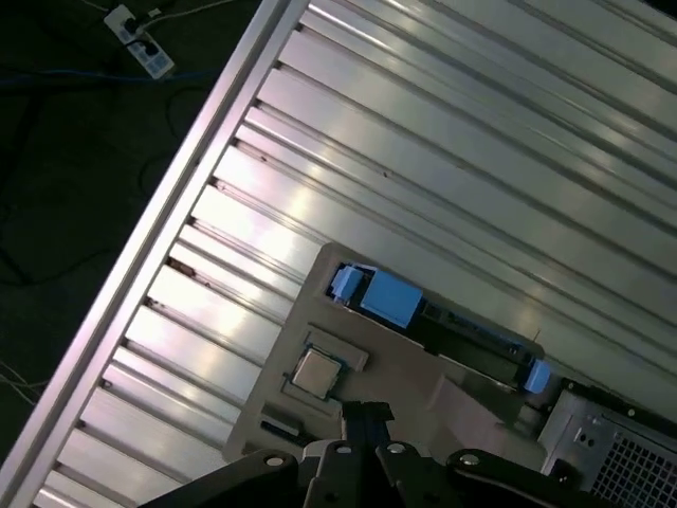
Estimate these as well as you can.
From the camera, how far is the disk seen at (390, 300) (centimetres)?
Roughly 21 centimetres.
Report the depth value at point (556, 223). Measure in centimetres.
It's roughly 38 centimetres from the lens.
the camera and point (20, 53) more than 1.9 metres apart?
No.
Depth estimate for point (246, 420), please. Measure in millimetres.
The camera is 354 millimetres from point (246, 420).
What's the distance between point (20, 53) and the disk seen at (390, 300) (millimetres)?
Roughly 1463 millimetres in a straight line.
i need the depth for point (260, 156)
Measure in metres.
Roughly 0.38 metres.
